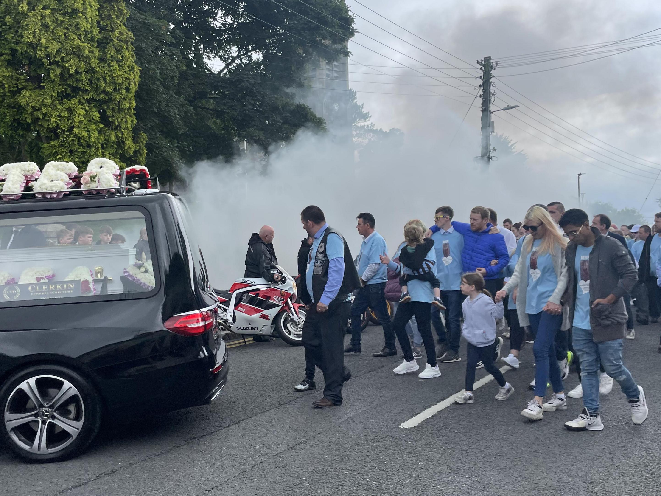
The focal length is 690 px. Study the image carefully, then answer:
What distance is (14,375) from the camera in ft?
14.9

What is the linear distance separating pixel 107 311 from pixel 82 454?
1012 mm

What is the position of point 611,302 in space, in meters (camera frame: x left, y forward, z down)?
(-2.08, 5.16, 0.41)

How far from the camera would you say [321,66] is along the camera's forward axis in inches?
1310

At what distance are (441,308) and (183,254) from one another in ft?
11.9

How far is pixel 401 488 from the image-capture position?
398cm

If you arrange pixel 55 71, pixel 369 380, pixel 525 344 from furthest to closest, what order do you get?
pixel 55 71 → pixel 525 344 → pixel 369 380

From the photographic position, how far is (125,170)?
5568 mm

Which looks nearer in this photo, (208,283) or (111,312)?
(111,312)

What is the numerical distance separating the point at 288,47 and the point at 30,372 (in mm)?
28823

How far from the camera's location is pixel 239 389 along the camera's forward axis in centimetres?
678

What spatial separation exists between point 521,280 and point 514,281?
0.10 metres

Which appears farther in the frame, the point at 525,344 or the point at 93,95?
the point at 93,95

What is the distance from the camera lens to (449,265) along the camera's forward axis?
8195mm

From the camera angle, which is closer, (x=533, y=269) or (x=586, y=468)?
(x=586, y=468)

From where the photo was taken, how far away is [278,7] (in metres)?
31.4

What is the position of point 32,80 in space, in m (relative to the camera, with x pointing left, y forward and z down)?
(8.82, 19.93, -4.97)

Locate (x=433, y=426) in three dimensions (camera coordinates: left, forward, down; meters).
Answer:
(-0.80, 5.36, 1.39)

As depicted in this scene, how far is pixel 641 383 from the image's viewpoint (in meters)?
6.94

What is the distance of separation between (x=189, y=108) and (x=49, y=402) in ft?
75.1

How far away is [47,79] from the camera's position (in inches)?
772

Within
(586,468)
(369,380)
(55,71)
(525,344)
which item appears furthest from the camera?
(55,71)

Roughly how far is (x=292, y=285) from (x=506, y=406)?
4.51m
